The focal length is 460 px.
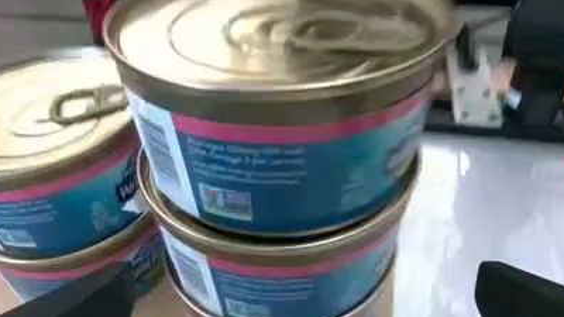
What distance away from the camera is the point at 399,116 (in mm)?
112

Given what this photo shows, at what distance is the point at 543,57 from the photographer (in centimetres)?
46.1

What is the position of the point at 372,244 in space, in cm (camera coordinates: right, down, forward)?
(2.7, 2.5, 13.3)

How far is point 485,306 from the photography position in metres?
0.102

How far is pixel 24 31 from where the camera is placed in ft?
9.367

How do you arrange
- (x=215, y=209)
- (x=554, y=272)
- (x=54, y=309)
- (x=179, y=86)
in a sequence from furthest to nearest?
(x=554, y=272) → (x=215, y=209) → (x=179, y=86) → (x=54, y=309)

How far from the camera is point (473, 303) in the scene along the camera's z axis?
35.8cm

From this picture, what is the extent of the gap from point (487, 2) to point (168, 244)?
2.694ft

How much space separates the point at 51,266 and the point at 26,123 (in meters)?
0.053

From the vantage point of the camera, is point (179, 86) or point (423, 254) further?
point (423, 254)

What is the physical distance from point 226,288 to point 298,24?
0.077 m

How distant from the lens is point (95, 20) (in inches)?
105.91

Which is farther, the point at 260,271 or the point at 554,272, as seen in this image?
the point at 554,272

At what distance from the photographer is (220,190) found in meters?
0.114

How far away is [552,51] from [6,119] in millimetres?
469

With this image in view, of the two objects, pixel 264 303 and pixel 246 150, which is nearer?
pixel 246 150

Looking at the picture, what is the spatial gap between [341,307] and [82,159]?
97mm

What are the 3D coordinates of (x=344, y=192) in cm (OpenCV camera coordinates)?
(1.6, 0.9, 11.7)

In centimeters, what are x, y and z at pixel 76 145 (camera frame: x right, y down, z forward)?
(-6.8, -0.4, 14.9)

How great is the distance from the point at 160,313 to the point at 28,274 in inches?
2.16

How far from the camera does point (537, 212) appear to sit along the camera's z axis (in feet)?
1.427

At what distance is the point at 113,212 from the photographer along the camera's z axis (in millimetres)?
165

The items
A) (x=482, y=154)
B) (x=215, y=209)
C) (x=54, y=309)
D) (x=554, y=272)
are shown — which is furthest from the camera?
(x=482, y=154)
